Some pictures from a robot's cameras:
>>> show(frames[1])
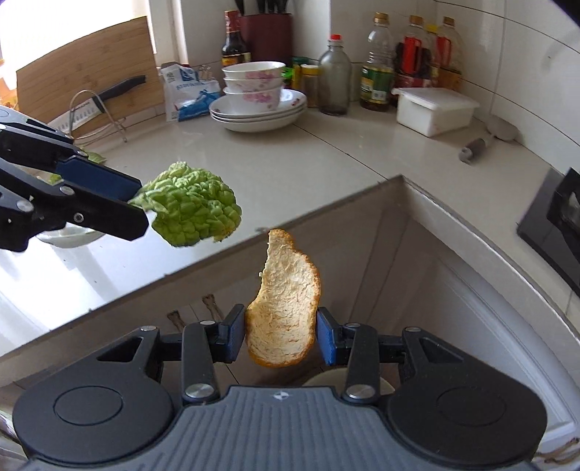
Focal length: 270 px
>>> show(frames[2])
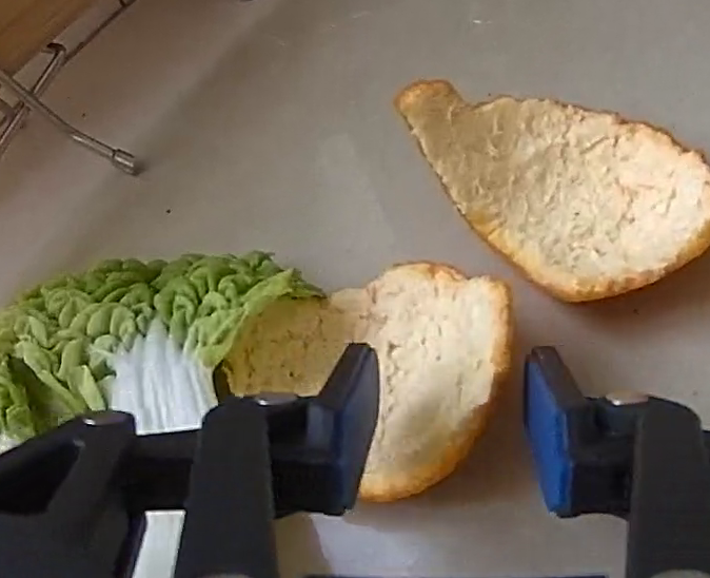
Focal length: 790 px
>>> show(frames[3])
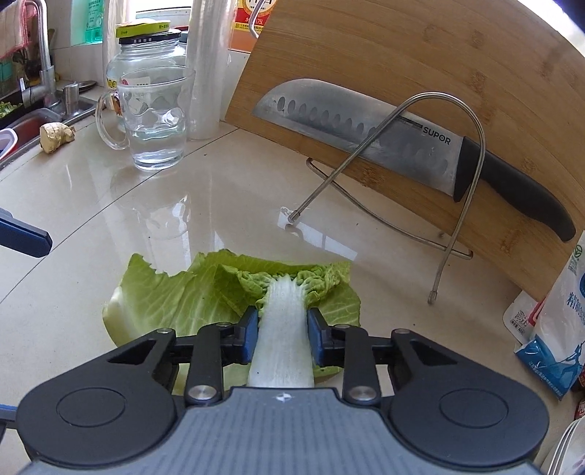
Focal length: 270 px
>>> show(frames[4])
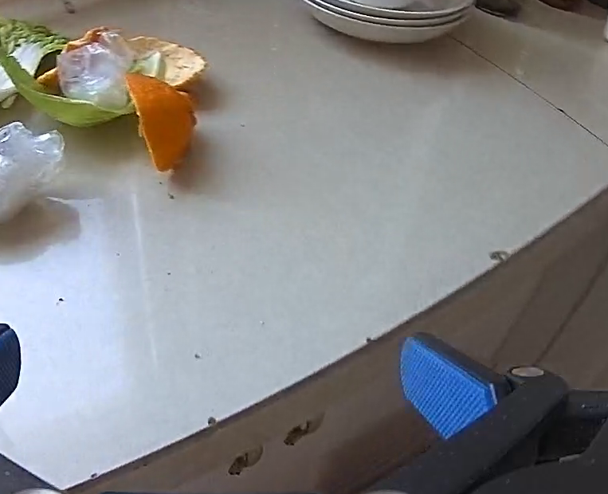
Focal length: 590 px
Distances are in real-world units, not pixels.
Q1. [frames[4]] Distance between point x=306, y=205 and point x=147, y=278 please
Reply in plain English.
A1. The segment joining point x=306, y=205 and point x=147, y=278 has a length of 10.9 cm.

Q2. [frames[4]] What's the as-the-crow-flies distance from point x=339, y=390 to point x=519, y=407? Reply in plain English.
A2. Taking depth into account, point x=339, y=390 and point x=519, y=407 are 23.1 cm apart.

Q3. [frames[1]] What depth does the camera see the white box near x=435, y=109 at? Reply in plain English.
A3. The z-distance from the camera to the white box near x=435, y=109 is 41.2 cm.

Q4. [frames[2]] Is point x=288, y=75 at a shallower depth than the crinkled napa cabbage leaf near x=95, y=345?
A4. No.

